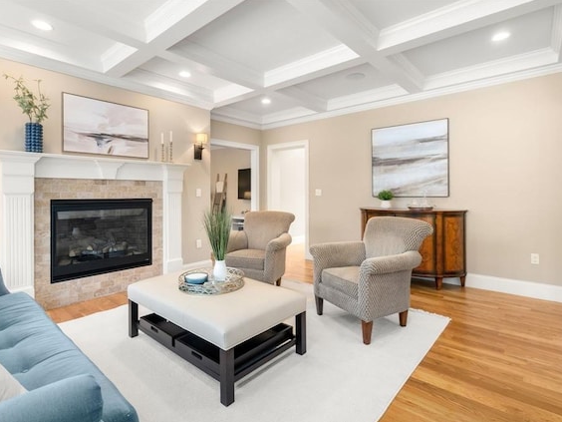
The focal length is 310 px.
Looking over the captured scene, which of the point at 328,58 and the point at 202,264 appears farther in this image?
the point at 202,264

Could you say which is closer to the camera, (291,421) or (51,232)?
(291,421)

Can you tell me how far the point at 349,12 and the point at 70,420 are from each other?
2.86 m

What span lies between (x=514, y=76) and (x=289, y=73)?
2.49 meters

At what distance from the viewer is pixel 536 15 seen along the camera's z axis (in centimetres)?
265

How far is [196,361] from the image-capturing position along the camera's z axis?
6.14 ft

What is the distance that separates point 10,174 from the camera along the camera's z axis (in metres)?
2.78

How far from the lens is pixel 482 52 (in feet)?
11.0

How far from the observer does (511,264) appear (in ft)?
12.1

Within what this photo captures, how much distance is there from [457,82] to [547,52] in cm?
81

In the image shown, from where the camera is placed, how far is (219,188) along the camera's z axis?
8.33 m

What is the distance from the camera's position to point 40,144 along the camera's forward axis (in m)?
2.96

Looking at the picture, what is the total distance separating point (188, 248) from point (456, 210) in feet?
11.6

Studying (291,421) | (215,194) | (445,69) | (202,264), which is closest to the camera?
(291,421)

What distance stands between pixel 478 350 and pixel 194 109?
419cm

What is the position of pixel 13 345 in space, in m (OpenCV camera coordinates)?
(-1.31, 0.66, 1.48)

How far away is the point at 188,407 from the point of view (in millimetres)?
1666

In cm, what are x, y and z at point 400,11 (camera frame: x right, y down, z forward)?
(95, -159, 255)

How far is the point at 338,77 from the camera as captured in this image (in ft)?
12.9

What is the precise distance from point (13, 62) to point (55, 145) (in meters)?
0.80

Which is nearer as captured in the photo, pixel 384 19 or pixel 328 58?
pixel 384 19

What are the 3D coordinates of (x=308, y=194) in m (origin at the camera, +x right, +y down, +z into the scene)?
(0.47, -0.29, 5.46)

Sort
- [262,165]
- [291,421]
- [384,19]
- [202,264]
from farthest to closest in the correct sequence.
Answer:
1. [262,165]
2. [202,264]
3. [384,19]
4. [291,421]
